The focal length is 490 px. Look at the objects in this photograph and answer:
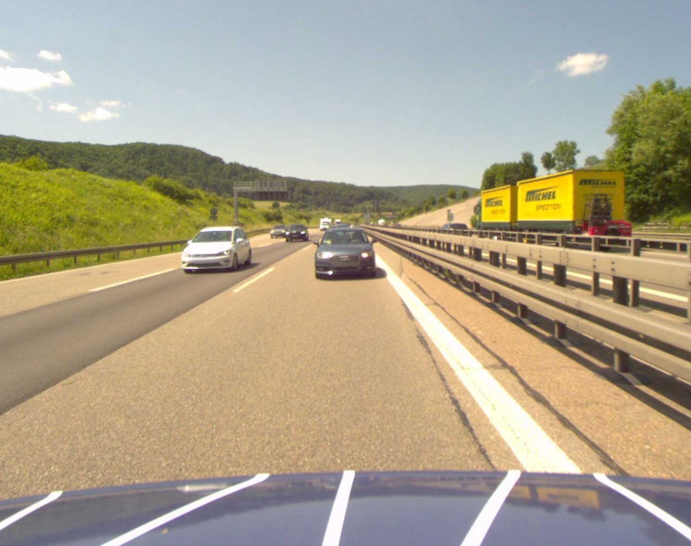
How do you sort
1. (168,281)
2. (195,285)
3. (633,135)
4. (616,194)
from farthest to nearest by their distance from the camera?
(633,135) > (616,194) > (168,281) > (195,285)

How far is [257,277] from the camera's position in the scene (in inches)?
612

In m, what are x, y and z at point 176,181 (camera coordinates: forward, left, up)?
(68.66, 24.15, 13.23)

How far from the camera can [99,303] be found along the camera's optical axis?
37.0 feet

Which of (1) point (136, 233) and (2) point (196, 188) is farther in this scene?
(2) point (196, 188)

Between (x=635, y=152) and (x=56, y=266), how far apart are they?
36.0m

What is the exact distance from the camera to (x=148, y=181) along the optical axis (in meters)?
64.4

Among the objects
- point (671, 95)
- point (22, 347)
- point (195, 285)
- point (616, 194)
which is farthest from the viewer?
point (671, 95)

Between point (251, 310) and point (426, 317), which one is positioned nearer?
point (426, 317)

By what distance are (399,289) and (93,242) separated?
23458 millimetres

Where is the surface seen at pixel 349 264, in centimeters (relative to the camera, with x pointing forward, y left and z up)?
(1376, -10, 28)

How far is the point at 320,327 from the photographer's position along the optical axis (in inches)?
311

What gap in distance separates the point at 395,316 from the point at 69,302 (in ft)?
26.4

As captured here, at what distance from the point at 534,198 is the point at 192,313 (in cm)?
2439

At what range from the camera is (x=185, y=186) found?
71558 millimetres

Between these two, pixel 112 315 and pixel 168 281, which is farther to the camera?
pixel 168 281

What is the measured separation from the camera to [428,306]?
9410 millimetres

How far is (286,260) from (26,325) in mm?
13480

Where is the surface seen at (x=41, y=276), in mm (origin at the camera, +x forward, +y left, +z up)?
(18395, 11372, -71)

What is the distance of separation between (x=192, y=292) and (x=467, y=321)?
7.48 meters

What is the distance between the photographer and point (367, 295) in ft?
36.1

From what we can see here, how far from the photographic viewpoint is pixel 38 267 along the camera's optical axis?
1901 centimetres

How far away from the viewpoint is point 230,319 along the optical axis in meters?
8.84
